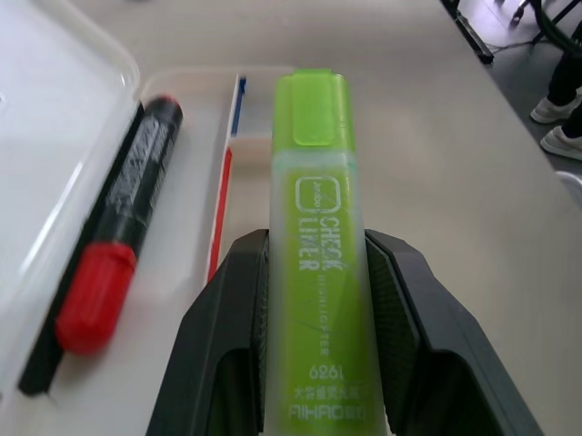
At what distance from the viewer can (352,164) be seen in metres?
0.097

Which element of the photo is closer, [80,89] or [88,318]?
[88,318]

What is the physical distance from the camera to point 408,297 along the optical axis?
0.219ft

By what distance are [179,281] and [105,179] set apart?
49mm

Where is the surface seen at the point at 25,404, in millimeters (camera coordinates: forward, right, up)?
(100, -73, -52)

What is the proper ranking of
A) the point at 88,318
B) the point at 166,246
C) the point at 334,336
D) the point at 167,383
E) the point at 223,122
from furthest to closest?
the point at 223,122, the point at 166,246, the point at 88,318, the point at 334,336, the point at 167,383

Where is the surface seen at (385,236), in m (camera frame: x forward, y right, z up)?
(0.090, 0.024, -0.005)

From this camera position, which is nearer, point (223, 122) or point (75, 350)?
point (75, 350)

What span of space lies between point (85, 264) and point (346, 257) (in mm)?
84

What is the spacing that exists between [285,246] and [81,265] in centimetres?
7.2

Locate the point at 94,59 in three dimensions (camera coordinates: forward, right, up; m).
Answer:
(0.172, -0.093, 0.076)

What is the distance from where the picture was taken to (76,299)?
0.353ft

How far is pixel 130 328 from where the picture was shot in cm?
12.1

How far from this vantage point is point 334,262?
0.082 meters

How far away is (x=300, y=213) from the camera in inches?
3.49

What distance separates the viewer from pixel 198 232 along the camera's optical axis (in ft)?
0.483

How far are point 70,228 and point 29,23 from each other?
0.299 feet

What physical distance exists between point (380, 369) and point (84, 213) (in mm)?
122

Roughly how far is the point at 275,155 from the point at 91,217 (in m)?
0.075

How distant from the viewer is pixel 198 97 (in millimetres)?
203

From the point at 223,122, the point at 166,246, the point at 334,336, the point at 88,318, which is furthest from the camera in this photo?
the point at 223,122

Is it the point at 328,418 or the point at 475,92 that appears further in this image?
the point at 475,92

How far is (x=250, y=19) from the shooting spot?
0.909 feet
